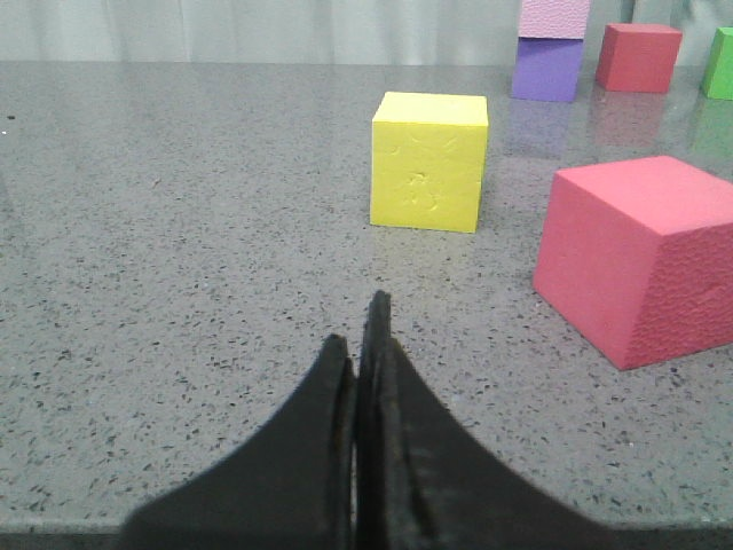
Distance between pixel [684, 526] and pixel [422, 382] please
(Unit: centimetres) Format: JSON -> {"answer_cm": 11.3}
For the log: distance between pixel [285, 468] and pixel [25, 329]? (Unit: centimetres) Format: JSON -> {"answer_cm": 21.2}
Could you estimate how far the red cube @ [641, 258] is from the camera? (Unit: centimetres) Format: JSON -> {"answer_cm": 19.8}
Depth estimate for the yellow cube @ [430, 158], please. (Unit: centimetres) Format: JSON -> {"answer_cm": 29.7}
depth check: pixel [285, 468] beyond pixel [684, 526]? Format: JSON -> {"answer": false}
